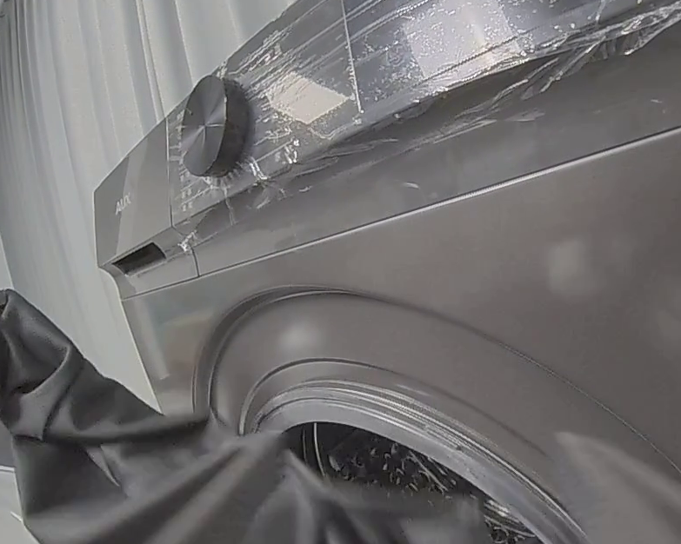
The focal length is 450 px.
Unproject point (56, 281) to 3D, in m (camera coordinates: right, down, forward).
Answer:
(-1.659, 0.098, 2.483)

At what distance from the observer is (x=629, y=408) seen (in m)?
0.150

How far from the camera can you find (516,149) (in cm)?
14.8

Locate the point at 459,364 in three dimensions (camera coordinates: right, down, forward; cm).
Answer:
(5.5, 4.5, 21.0)

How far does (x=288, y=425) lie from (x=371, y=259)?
165mm

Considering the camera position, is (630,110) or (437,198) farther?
(437,198)

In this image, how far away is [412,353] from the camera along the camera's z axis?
0.749 ft

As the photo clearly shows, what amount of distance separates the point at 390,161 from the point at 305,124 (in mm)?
49

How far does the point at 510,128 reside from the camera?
0.147 meters

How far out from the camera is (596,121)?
12.7 centimetres

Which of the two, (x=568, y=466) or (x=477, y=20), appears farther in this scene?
(x=568, y=466)

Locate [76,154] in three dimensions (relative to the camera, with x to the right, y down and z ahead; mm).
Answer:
(-1185, -483, 1850)

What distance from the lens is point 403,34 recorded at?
0.529 ft

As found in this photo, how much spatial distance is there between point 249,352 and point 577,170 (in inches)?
10.40

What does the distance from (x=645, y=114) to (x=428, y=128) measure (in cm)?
8.0

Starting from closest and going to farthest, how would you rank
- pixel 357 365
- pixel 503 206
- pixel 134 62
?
pixel 503 206, pixel 357 365, pixel 134 62

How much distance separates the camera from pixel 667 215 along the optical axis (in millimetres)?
121

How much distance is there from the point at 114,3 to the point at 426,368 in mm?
1736

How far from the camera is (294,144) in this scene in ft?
0.701

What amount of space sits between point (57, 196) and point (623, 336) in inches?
101.27

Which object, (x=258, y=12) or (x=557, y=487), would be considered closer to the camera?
(x=557, y=487)

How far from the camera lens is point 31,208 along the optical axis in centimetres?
261.3

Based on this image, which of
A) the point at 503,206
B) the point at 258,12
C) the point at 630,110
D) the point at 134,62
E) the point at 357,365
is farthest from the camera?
the point at 134,62
